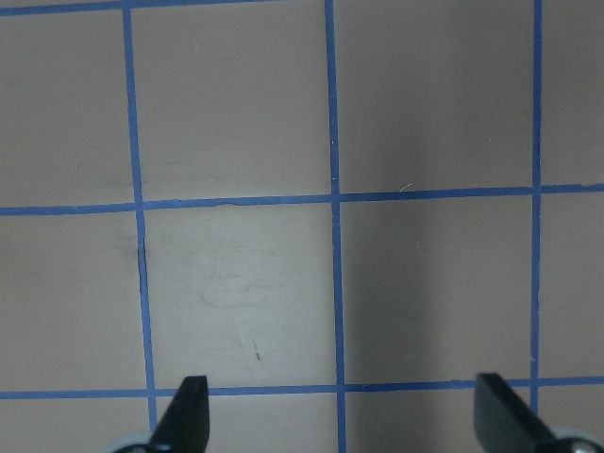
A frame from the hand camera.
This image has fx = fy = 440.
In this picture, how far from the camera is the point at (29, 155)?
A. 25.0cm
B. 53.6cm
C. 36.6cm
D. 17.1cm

B

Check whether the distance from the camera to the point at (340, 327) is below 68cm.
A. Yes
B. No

A

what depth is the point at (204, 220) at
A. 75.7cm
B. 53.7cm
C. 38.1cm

B

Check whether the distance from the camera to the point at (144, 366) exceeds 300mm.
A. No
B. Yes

B

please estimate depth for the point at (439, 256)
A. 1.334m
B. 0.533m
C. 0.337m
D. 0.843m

B

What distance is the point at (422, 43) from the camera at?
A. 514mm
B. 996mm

A

